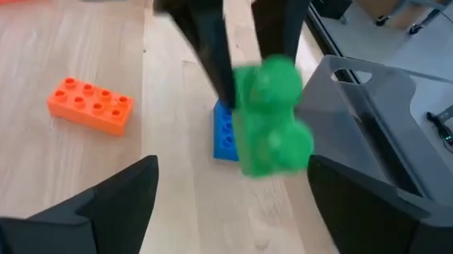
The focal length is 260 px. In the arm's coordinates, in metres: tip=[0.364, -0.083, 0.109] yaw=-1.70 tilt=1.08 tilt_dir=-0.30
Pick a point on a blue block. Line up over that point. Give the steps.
Blue block: at (224, 132)
Spot straight below the gripper: (176, 240)
Offset right in the picture ≈ 0.035 m
Offset up in the picture ≈ 0.095 m
Picture right, in the arm's axes = (cos(yaw), sin(yaw)) = (cos(-1.70), sin(-1.70)) = (-0.129, -0.992)
Picture up, in the arm's axes = (-sin(yaw), cos(yaw)) = (0.992, -0.129)
Move = offset right × picture right + offset up × picture up = 0.035 × (-0.129, -0.992) + 0.095 × (0.992, -0.129) = (0.090, -0.047) m
Target = tip + move = (0.364, -0.083) + (0.090, -0.047) = (0.454, -0.130) m
Length of the move = √(0.090² + (-0.047)²) = 0.102 m
Lined up to begin with (within 0.02 m)? 0.102 ≥ 0.02, so no
